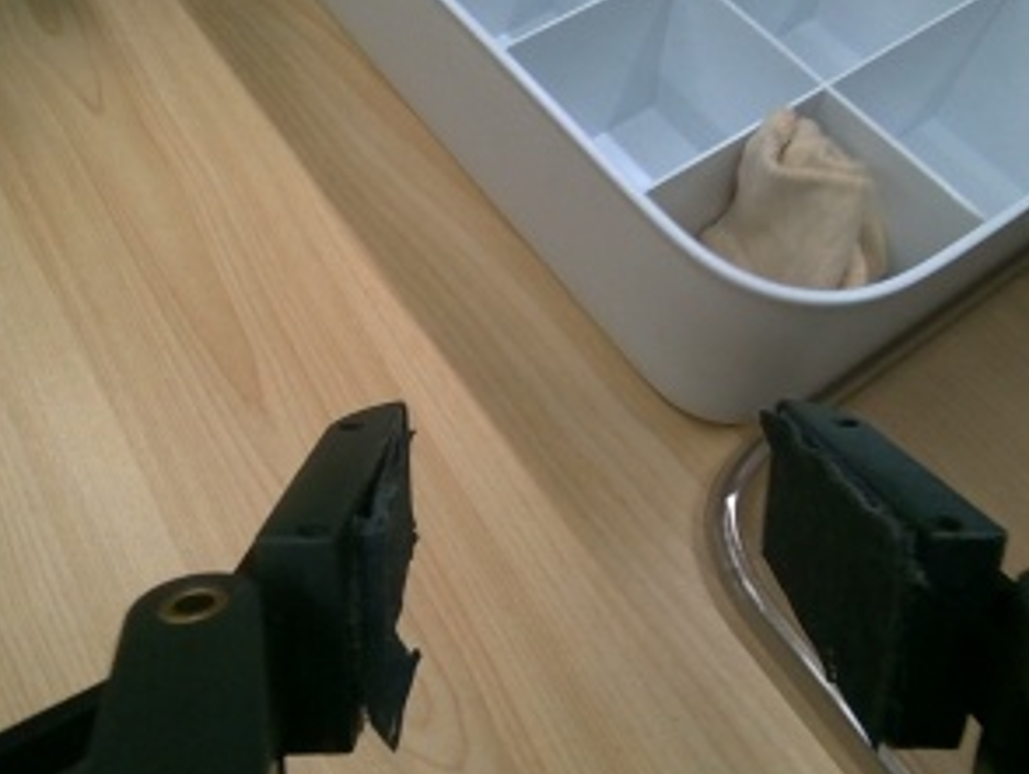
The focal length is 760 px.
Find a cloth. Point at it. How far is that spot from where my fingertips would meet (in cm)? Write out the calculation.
Where the fingertips would meet: pixel (583, 450), depth ~ 11.2 cm
Cloth: pixel (799, 229), depth ~ 19.2 cm
Forward = object depth - fingertip depth = 19.2 - 11.2 = 8.0 cm
Right of the fingertips ~ 6.1 cm
Down from the fingertips ~ -5.1 cm
Distance = sqrt(forward**2 + right**2 + down**2) = sqrt(8.0**2 + 6.1**2 + (-5.1)**2) = 11.3 cm
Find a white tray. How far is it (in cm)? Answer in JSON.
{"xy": [1002, 92], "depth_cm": 24.3}
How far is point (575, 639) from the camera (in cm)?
20.2
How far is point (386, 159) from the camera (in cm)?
27.0
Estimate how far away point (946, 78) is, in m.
0.248
